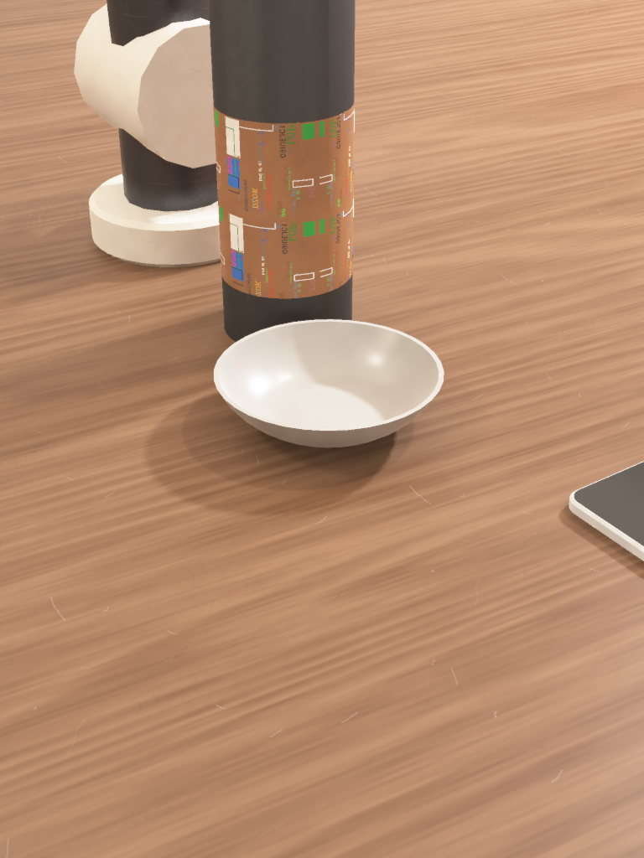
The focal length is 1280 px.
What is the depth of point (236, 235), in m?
0.810
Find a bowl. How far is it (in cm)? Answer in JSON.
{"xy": [329, 381], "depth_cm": 79.9}
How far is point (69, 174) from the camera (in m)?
1.130
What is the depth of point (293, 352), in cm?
80.4
